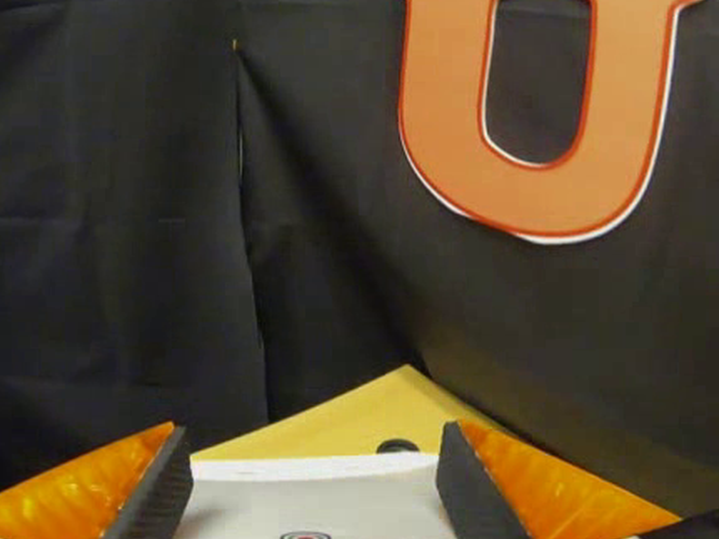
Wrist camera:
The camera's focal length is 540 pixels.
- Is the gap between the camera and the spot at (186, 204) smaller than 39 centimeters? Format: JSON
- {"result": false}
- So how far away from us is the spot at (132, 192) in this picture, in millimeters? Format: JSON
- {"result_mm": 695}
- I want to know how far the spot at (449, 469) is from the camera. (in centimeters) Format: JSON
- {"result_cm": 14.8}
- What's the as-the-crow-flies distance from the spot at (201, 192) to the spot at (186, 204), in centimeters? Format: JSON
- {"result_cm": 2.9}
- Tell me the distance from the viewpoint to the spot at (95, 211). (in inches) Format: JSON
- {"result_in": 27.2}
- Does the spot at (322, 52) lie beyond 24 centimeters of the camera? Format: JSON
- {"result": true}
